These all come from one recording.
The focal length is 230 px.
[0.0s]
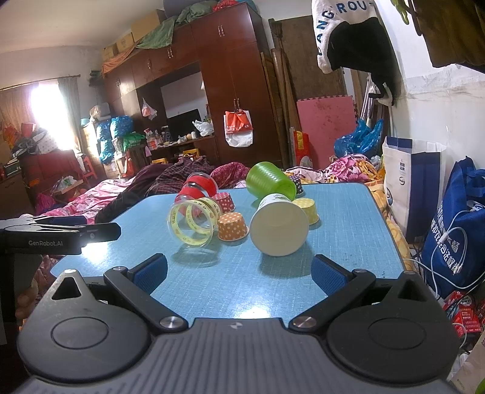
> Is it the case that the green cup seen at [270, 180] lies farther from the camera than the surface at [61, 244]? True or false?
true
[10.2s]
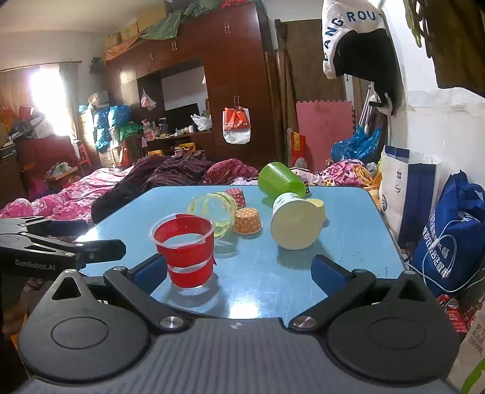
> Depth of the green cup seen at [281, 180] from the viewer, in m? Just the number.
0.39
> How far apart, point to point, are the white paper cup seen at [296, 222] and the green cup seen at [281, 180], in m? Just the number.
0.13
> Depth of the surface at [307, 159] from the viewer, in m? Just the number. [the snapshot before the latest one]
2.45
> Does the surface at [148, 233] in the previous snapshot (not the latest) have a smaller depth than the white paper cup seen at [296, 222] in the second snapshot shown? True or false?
false
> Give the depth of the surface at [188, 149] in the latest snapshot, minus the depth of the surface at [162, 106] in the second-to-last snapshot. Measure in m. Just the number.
-0.50
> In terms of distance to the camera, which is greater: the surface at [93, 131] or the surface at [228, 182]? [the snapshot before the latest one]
surface at [93, 131]
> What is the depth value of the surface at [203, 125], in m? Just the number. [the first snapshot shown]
2.69
